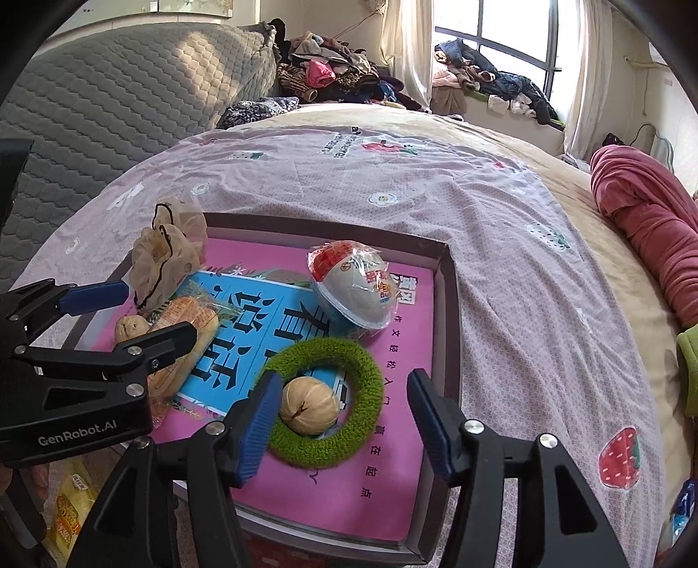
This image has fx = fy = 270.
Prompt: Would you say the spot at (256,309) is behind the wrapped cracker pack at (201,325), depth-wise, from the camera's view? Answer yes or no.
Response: Yes

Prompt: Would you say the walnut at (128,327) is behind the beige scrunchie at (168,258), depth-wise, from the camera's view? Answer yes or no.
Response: No

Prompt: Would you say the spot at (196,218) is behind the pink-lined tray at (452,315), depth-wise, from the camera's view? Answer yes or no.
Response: Yes

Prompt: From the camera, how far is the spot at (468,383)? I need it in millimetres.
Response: 165

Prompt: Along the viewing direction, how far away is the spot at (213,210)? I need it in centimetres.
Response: 29.5

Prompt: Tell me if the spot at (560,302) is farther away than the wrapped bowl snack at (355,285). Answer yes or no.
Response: Yes

